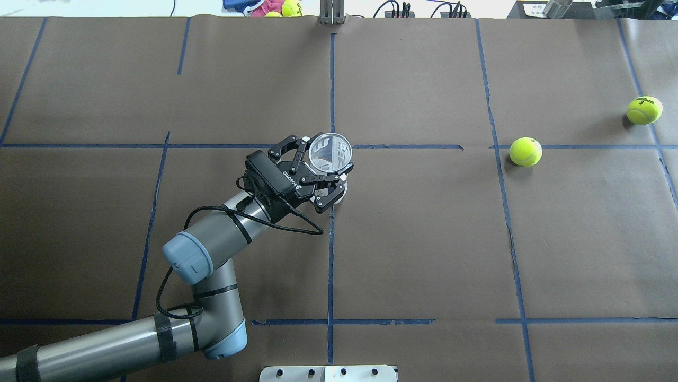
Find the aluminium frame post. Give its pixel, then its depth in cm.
(331, 11), 99.0 cm
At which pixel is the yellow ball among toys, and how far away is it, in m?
(290, 8), 1.115 m
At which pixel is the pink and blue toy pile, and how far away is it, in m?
(250, 8), 1.166 m
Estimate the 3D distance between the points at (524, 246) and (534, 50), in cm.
54.8
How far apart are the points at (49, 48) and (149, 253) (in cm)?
65.9
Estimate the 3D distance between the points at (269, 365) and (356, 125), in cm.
56.9
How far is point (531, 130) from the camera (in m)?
0.92
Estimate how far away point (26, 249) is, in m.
0.80
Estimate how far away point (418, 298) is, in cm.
77.6
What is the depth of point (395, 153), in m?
0.89
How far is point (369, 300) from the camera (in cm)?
77.1
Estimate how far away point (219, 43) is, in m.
1.00
